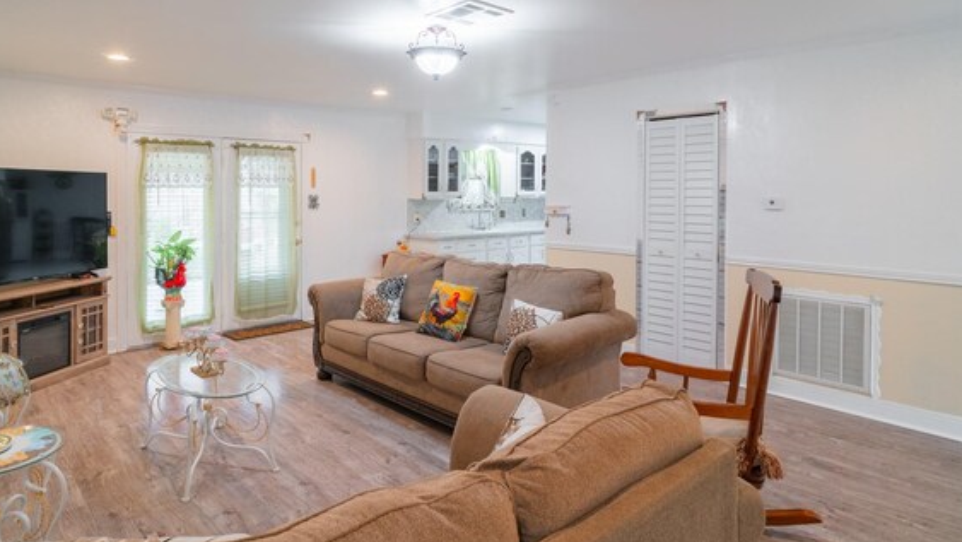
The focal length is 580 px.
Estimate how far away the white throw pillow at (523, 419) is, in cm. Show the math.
Endpoints: (531, 396), (498, 451)
True span ≈ 18.3 cm
Span in pixels = √((531 - 498)² + (451 - 396)²) = 64 px
Depth = focal length × true span / span in pixels = 580 × 18.3 / 64 = 165.8 cm
